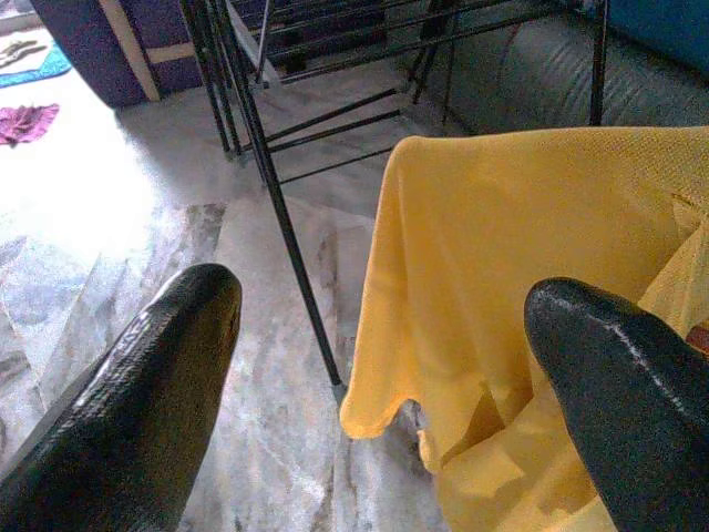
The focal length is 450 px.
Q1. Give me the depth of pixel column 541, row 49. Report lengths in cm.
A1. I'd estimate 84.2 centimeters.

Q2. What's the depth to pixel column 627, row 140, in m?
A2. Roughly 0.191 meters from the viewpoint.

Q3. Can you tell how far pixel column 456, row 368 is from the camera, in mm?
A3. That's 325 millimeters.

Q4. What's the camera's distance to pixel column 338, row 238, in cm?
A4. It's about 102.9 centimeters away.

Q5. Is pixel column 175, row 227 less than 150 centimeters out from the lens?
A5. Yes.

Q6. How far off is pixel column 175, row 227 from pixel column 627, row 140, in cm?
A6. Best guess: 105.3 centimeters.

